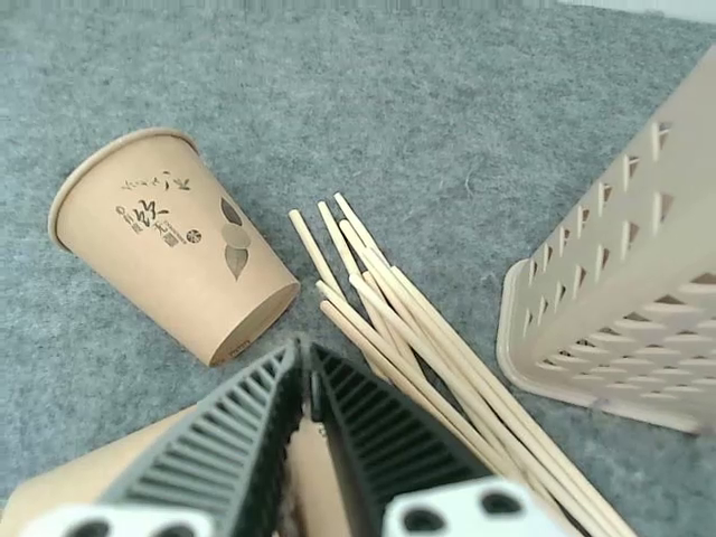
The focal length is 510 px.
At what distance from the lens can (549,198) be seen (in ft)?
0.930

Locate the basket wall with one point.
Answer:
(625, 290)

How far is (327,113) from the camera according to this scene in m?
0.295

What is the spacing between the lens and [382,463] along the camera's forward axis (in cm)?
8.7

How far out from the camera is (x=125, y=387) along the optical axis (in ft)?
0.764

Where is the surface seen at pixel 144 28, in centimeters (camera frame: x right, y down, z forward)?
(-12.6, -14.8, 31.8)

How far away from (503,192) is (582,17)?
0.144 metres

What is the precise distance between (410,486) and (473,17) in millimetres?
316

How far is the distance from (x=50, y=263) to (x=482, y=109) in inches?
9.67

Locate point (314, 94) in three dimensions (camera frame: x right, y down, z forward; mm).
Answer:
(-20, -101, 299)

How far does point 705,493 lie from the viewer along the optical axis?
226mm

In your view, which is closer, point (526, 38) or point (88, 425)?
point (88, 425)

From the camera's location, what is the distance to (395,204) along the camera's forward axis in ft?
0.899

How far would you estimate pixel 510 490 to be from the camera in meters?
0.076

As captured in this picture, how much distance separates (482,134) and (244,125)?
0.138m

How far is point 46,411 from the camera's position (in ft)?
0.743
